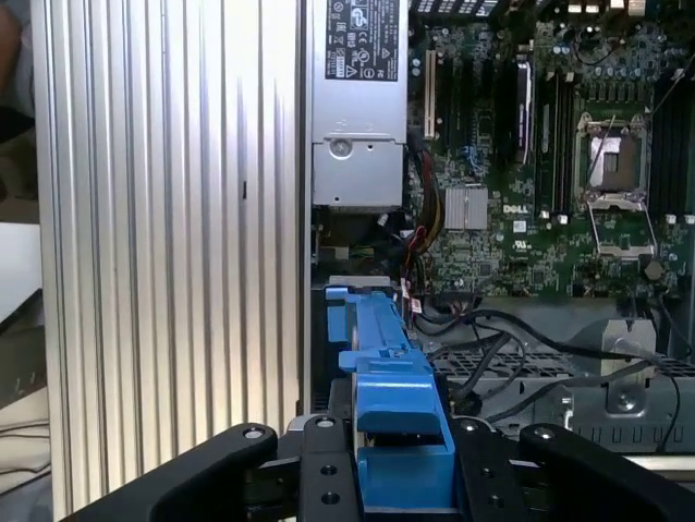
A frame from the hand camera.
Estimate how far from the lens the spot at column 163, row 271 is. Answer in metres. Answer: roughly 0.476 m
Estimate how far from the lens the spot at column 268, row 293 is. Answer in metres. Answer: roughly 0.482 m
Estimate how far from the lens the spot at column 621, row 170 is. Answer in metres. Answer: roughly 0.456 m
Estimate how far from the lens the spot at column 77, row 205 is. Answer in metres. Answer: roughly 0.476 m
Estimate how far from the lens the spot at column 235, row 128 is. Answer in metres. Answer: roughly 0.471 m
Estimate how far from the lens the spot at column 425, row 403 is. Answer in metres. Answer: roughly 0.105 m
